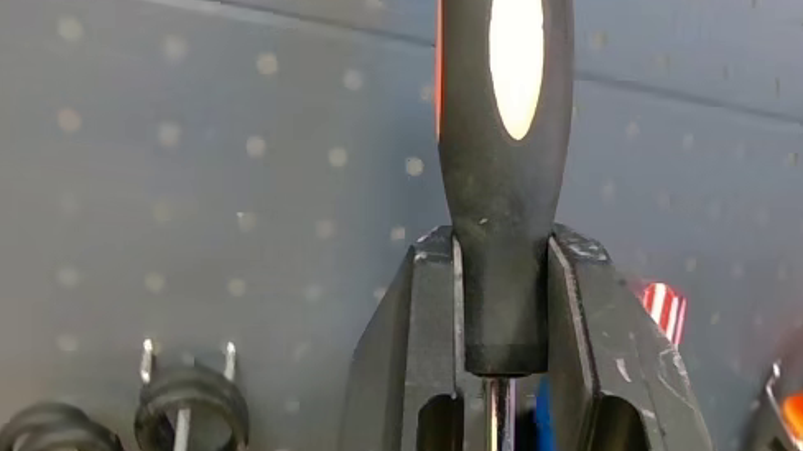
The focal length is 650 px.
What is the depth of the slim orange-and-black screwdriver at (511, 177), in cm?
11.3
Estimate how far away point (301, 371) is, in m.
0.23
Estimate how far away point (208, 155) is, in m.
0.19
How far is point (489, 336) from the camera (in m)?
0.11
